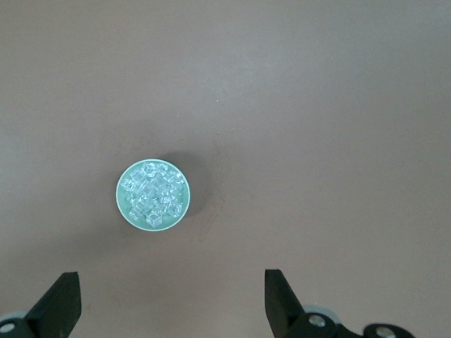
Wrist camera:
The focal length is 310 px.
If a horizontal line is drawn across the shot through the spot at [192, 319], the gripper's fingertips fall above it.
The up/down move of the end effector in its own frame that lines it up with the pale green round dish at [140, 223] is 10.2 centimeters down.
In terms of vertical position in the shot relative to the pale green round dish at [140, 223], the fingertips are further down.
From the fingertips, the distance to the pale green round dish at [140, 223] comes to 42.9 centimeters.
